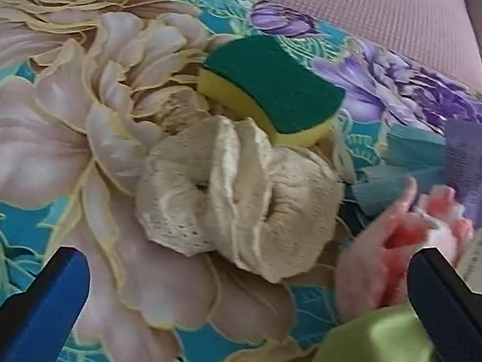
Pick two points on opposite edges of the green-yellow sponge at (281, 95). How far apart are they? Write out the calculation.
True span ≈ 10.0 cm
Edge pixels: (216, 50), (329, 129)
Span in pixels = √((329 - 216)² + (129 - 50)²) = 138 px
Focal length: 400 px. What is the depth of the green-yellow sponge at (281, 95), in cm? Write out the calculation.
Distance from the camera = focal length · true span / span in pixels = 400 · 10.0 / 138 = 29.0 cm
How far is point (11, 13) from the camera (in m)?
0.322
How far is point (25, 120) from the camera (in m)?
0.251
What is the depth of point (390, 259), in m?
0.170
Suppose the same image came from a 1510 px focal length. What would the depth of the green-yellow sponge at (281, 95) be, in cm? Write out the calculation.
Distance from the camera = focal length · true span / span in pixels = 1510 · 10.0 / 138 = 109.4 cm
